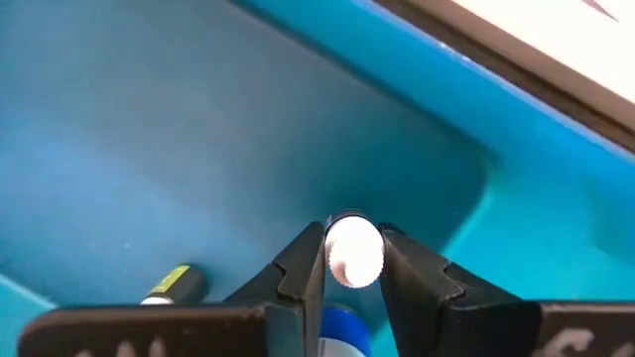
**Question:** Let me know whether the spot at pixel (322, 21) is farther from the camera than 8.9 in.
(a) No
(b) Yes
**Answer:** a

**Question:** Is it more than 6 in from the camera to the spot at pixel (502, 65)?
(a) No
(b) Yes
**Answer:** a

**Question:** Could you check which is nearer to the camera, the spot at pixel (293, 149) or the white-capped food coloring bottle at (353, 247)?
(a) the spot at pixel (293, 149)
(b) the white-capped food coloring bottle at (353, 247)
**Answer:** b

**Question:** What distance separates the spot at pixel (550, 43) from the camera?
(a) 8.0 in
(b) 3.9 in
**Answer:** b

